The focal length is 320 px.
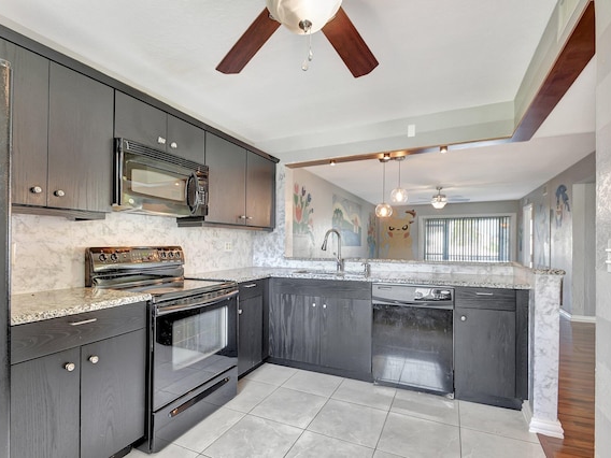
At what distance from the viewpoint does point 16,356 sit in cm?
133

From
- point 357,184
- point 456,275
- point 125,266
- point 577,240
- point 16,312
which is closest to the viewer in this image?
point 16,312

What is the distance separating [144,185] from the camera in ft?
7.14

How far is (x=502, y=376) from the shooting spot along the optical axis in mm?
2254

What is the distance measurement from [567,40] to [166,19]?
203 cm

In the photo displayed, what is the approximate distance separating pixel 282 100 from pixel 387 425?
2610 mm

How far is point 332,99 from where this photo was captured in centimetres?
268

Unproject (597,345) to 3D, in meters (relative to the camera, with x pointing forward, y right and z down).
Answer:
(0.99, 0.95, 0.38)

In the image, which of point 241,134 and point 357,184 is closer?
point 241,134

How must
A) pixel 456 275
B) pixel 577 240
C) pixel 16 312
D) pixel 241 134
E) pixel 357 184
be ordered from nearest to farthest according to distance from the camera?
pixel 16 312 → pixel 456 275 → pixel 241 134 → pixel 577 240 → pixel 357 184

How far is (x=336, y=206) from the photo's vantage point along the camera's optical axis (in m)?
5.85

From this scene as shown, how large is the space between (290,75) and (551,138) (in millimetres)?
2610

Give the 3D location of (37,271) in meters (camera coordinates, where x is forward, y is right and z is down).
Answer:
(1.90, -1.57, 0.25)

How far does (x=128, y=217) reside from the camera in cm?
243

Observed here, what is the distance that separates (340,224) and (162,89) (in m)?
4.10

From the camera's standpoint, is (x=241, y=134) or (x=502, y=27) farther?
(x=241, y=134)

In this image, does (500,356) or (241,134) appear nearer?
(500,356)

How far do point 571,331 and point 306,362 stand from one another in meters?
3.57

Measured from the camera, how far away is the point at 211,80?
2414 mm

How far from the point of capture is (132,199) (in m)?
2.09

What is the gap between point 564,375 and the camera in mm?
2787

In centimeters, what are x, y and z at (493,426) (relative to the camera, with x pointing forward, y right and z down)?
(205, 124, 131)

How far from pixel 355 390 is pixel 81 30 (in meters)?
3.09
